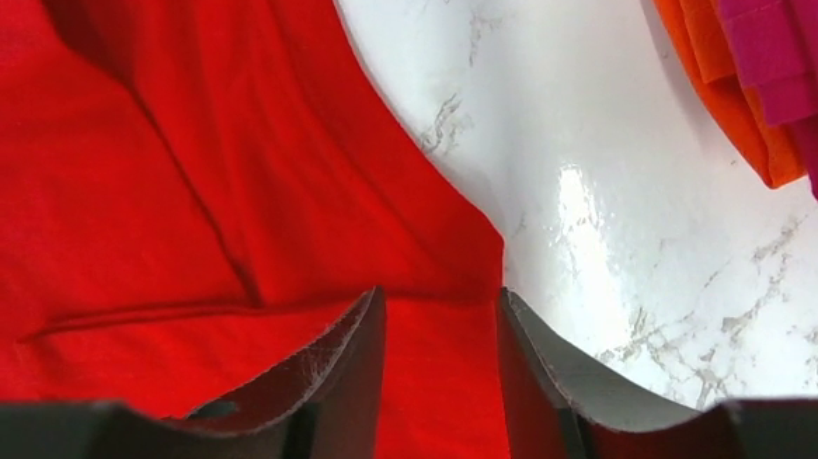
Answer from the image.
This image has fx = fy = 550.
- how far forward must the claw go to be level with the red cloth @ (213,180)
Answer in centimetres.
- 4.6 centimetres
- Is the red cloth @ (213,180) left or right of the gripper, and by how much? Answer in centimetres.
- left: 7.3 centimetres
